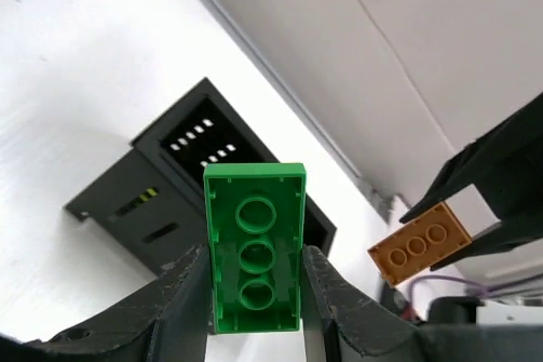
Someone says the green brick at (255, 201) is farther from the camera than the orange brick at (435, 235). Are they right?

No.

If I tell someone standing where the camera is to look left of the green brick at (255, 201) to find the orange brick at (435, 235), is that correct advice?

No.

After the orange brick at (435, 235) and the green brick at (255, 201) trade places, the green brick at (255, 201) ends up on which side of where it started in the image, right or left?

Right.

